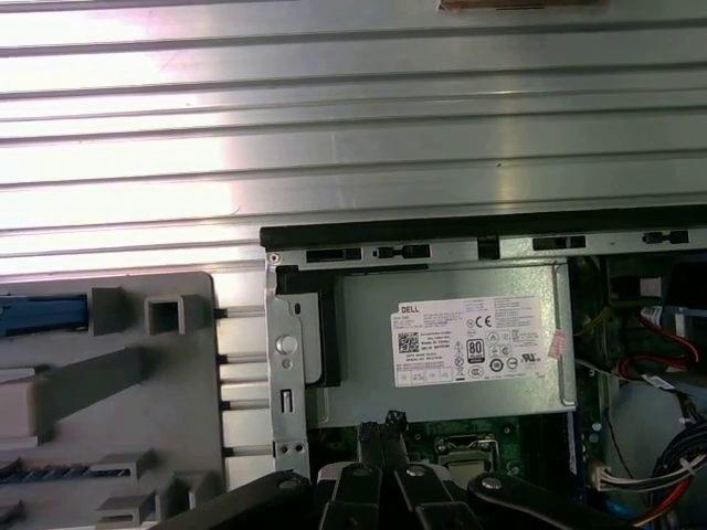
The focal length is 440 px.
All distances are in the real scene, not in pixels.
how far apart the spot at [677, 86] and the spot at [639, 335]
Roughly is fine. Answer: 234 millimetres
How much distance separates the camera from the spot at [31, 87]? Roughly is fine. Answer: Roughly 376 millimetres.
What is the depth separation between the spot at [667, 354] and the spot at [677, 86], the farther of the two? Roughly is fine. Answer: It's 74 millimetres farther away.
